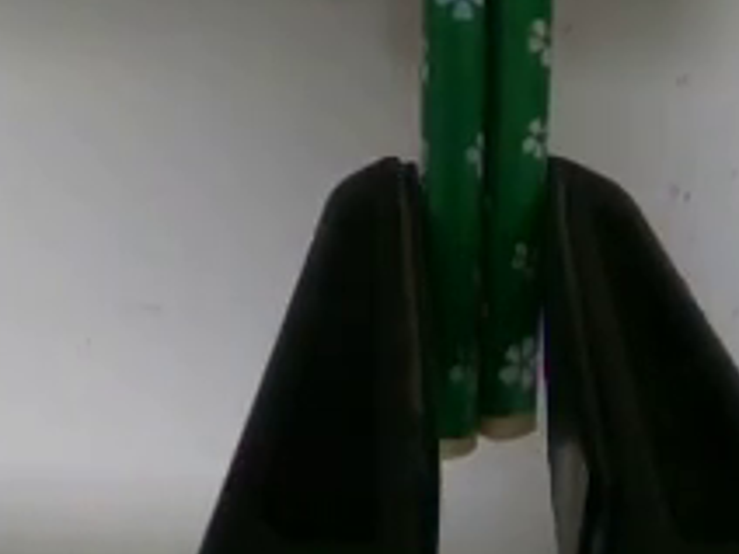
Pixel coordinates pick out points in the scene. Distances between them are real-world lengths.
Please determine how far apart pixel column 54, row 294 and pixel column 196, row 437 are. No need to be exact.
0.03 m
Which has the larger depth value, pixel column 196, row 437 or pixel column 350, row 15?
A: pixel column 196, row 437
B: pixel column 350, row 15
A: pixel column 196, row 437
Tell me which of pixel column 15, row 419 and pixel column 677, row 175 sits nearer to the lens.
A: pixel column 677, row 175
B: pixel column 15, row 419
A: pixel column 677, row 175
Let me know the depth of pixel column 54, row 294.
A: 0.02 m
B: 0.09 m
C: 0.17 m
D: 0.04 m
C: 0.17 m
